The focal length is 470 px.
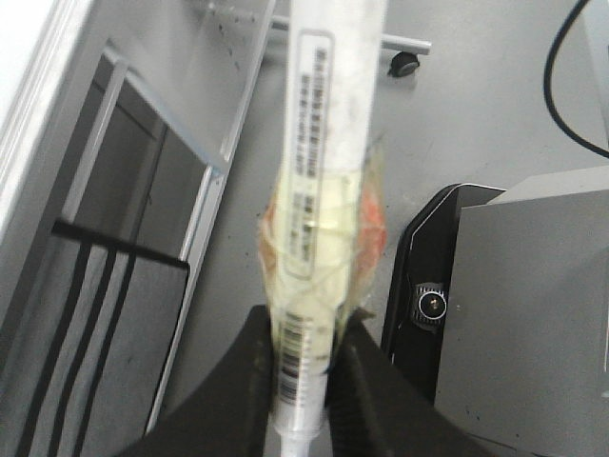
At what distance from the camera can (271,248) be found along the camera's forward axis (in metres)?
0.089

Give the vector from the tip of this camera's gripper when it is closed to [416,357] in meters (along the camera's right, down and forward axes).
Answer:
(0.206, 0.241, 0.756)

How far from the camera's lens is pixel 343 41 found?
0.226 feet

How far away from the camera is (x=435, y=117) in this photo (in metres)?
1.108

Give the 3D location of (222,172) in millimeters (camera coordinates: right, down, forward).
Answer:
(-119, -53, 672)

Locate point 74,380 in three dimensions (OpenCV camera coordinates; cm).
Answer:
(-19.5, 14.5, 40.2)

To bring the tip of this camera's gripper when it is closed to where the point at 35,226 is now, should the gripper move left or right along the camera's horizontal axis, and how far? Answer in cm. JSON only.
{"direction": "left", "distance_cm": 16.7}

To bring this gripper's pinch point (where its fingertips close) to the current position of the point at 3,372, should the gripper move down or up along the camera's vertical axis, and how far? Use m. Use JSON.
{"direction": "down", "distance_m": 0.080}

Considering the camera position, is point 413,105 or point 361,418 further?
point 413,105

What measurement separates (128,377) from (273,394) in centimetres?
46.0

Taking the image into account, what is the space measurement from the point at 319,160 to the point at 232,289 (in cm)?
100.4

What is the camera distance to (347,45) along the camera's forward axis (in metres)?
0.069

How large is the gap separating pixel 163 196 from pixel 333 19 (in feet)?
3.667

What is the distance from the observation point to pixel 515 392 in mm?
588

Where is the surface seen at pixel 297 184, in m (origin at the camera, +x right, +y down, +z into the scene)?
(-0.001, -0.004, 0.079)

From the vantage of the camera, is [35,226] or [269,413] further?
[35,226]

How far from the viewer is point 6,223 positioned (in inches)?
9.78

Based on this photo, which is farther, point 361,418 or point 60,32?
point 60,32

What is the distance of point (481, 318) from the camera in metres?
0.706

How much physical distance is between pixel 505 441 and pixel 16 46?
642mm

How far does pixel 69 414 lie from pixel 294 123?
1.403 ft

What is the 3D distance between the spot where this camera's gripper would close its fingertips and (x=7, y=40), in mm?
234

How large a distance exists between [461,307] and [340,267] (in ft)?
2.494

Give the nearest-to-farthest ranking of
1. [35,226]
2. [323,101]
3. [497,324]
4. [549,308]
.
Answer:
[323,101], [35,226], [549,308], [497,324]

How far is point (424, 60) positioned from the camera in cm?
114.3

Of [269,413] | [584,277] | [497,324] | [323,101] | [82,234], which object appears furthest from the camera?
[497,324]

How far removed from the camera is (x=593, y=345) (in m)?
0.480
